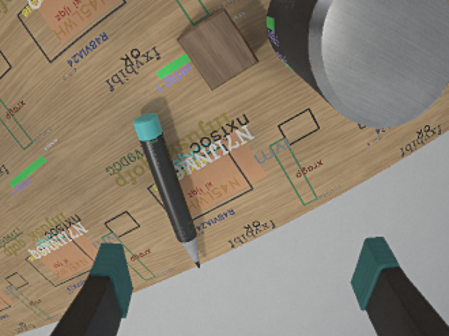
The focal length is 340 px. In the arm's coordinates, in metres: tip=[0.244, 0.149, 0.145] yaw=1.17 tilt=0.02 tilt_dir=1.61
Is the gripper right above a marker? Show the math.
Marker: pixel (168, 181)
Going straight down, the gripper lands at: (227, 123)
Error right in the picture: about -0.045 m
Error up in the picture: about -0.038 m
Picture right, in the arm's axes = (cos(yaw), sin(yaw)) = (cos(1.17), sin(1.17)) = (0.390, 0.921)
Picture up, in the arm's axes = (-sin(yaw), cos(yaw)) = (-0.921, 0.390)
Move = error right * picture right + error up * picture up = -0.045 * (0.390, 0.921) + (-0.038) * (-0.921, 0.390) = (0.017, -0.056) m
Target = tip + move = (0.244, 0.149) + (0.017, -0.056) = (0.261, 0.093) m
Distance to move = sqrt(0.017^2 + (-0.056)^2) = 0.059 m
Lined up (within 0.02 m)? 0.059 >= 0.02, so no
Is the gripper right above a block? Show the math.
Block: pixel (218, 49)
Going straight down, the gripper lands at: (227, 123)
Error right in the picture: about -0.007 m
Error up in the picture: about 0.059 m
Picture right, in the arm's axes = (cos(yaw), sin(yaw)) = (cos(1.17), sin(1.17)) = (0.390, 0.921)
Picture up, in the arm's axes = (-sin(yaw), cos(yaw)) = (-0.921, 0.390)
Move = error right * picture right + error up * picture up = -0.007 * (0.390, 0.921) + 0.059 * (-0.921, 0.390) = (-0.057, 0.017) m
Target = tip + move = (0.244, 0.149) + (-0.057, 0.017) = (0.187, 0.166) m
Distance to move = sqrt((-0.057)^2 + 0.017^2) = 0.059 m
Lined up (within 0.02 m)? 0.059 >= 0.02, so no
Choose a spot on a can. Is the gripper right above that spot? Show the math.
Can: pixel (368, 37)
Going straight down, the gripper lands at: (227, 123)
Error right in the picture: about 0.050 m
Error up in the picture: about 0.078 m
Picture right, in the arm's axes = (cos(yaw), sin(yaw)) = (cos(1.17), sin(1.17)) = (0.390, 0.921)
Picture up, in the arm's axes = (-sin(yaw), cos(yaw)) = (-0.921, 0.390)
Move = error right * picture right + error up * picture up = 0.050 * (0.390, 0.921) + 0.078 * (-0.921, 0.390) = (-0.052, 0.076) m
Target = tip + move = (0.244, 0.149) + (-0.052, 0.076) = (0.192, 0.225) m
Distance to move = sqrt((-0.052)^2 + 0.076^2) = 0.092 m
Lined up (within 0.02 m)? 0.092 >= 0.02, so no
